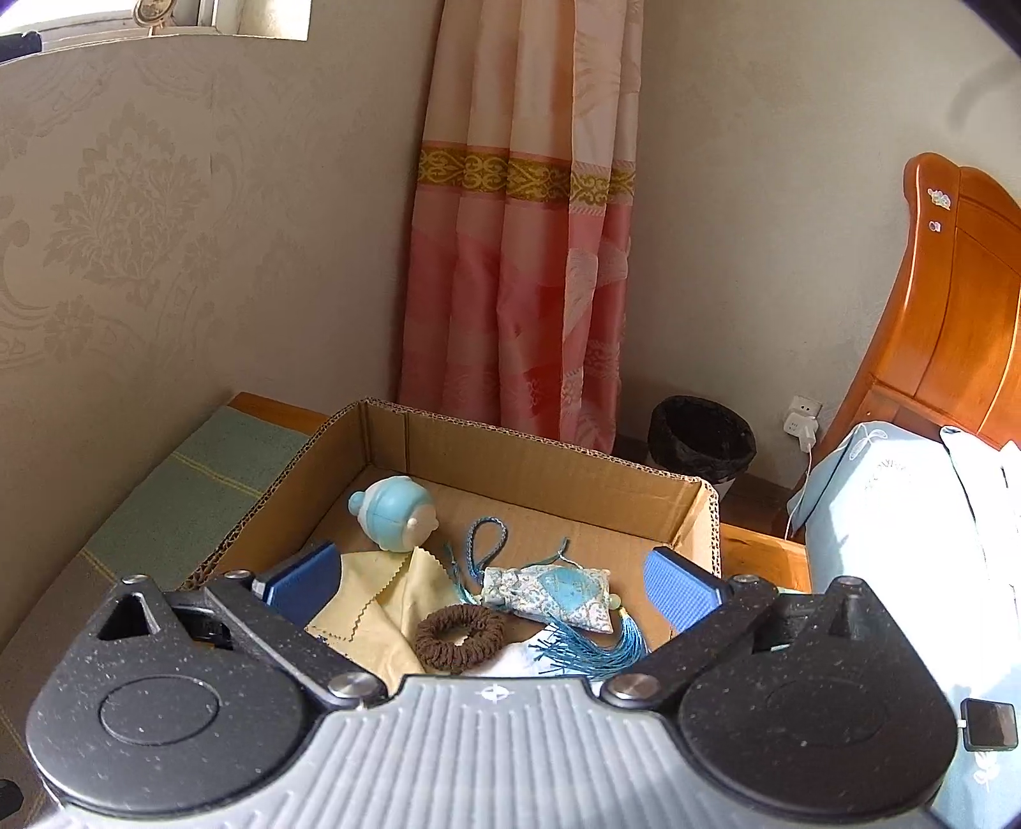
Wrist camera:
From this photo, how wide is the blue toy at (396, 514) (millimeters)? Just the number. 48
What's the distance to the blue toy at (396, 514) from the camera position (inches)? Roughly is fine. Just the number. 11
